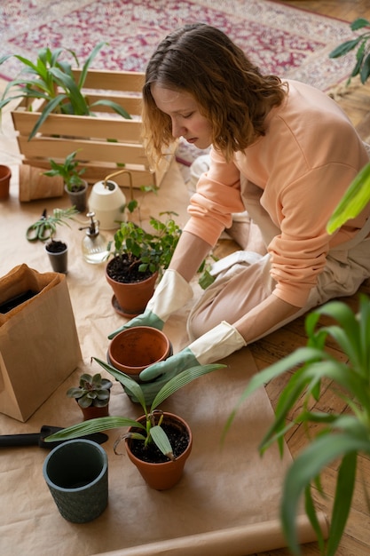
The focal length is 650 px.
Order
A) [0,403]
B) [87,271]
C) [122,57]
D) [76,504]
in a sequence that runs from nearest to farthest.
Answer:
[76,504] → [0,403] → [87,271] → [122,57]

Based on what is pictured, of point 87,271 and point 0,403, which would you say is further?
point 87,271

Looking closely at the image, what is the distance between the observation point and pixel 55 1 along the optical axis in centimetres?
373

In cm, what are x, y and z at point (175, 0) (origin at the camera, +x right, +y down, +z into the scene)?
(-6, -159, 375)

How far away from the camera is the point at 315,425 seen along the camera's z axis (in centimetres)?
168

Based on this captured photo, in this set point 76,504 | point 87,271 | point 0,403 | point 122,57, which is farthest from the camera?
point 122,57

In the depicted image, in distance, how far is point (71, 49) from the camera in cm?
331

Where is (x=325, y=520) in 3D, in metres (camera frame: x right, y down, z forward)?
(0.31, 0.53, 1.43)

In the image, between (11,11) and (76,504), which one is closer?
(76,504)

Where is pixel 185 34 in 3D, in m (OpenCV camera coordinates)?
(0.00, -0.57, 1.53)

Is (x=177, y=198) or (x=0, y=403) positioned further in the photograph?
(x=177, y=198)

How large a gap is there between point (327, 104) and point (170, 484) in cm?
101

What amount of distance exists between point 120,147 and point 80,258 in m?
0.44

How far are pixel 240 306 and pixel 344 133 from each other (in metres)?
0.57

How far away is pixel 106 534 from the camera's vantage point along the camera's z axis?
4.73ft

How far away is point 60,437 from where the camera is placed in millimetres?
1417

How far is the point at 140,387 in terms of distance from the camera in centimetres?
161

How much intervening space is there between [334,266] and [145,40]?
6.59 feet

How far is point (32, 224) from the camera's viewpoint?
232 centimetres

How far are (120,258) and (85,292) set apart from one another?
181 mm

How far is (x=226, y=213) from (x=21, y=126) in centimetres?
94

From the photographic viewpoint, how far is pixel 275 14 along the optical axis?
3.55 meters

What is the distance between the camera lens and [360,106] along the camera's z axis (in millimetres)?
2830
